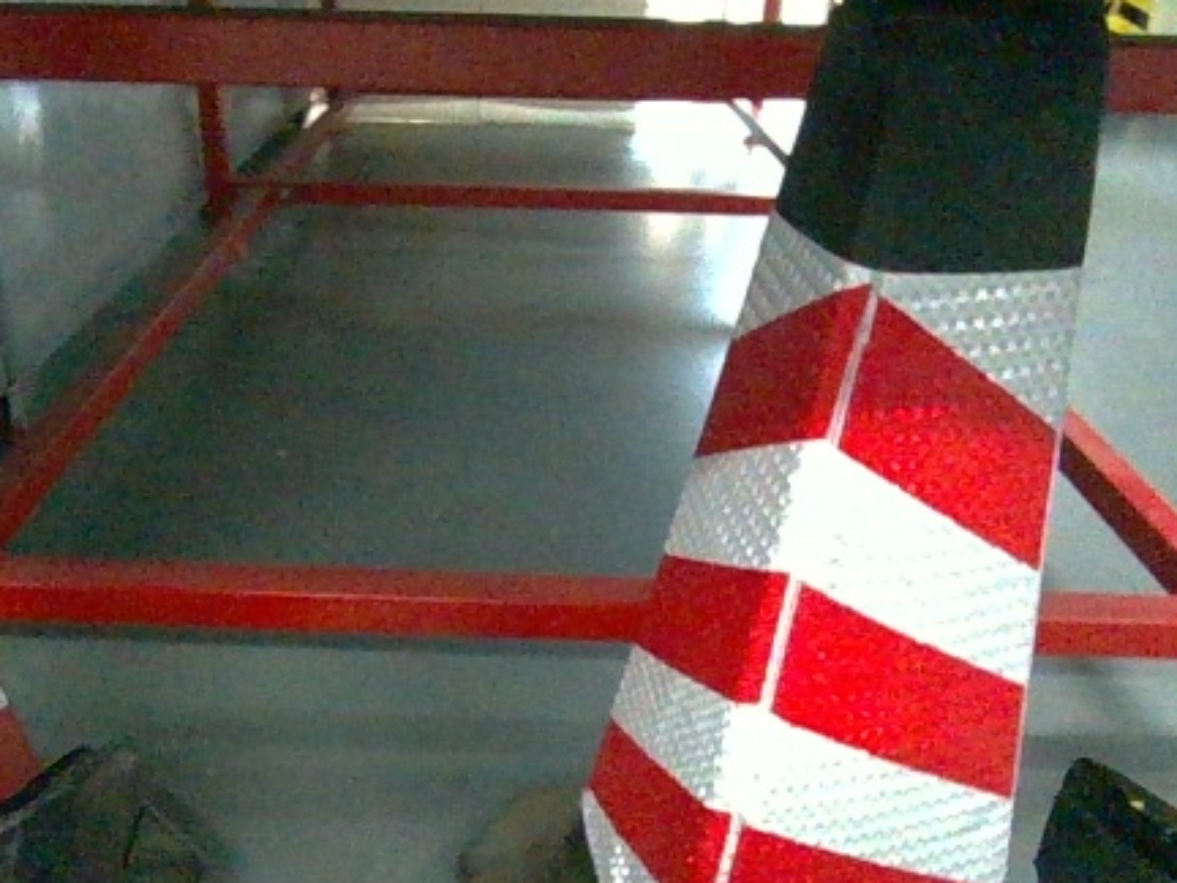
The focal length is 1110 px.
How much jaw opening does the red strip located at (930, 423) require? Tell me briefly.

5.5cm, roughly.

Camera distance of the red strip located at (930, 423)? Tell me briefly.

Depth: 46.0cm.

